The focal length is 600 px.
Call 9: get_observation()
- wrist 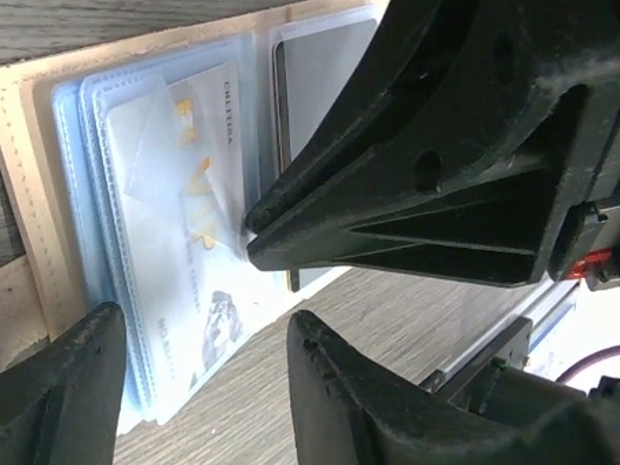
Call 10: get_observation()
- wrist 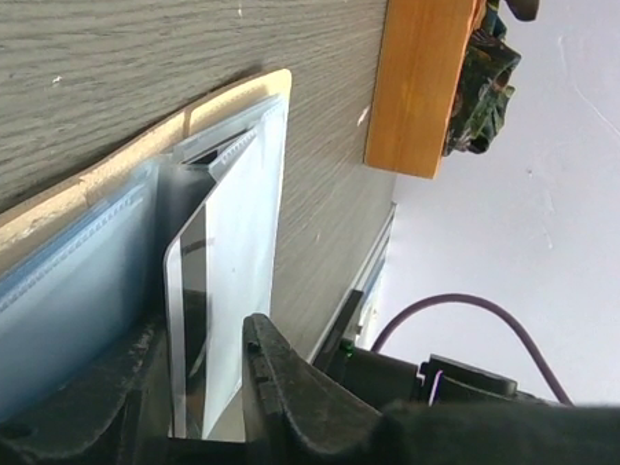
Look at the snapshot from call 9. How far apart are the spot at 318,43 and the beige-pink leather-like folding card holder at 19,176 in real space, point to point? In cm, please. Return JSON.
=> {"answer_cm": 11.0}
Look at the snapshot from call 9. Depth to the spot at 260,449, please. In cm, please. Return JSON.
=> {"answer_cm": 23.2}
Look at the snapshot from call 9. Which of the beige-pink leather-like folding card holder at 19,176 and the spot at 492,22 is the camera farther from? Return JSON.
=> {"answer": "beige-pink leather-like folding card holder at 19,176"}
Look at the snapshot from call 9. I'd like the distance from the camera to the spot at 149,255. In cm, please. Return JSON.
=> {"answer_cm": 14.7}
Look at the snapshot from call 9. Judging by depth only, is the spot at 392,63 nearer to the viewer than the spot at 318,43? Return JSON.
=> {"answer": true}
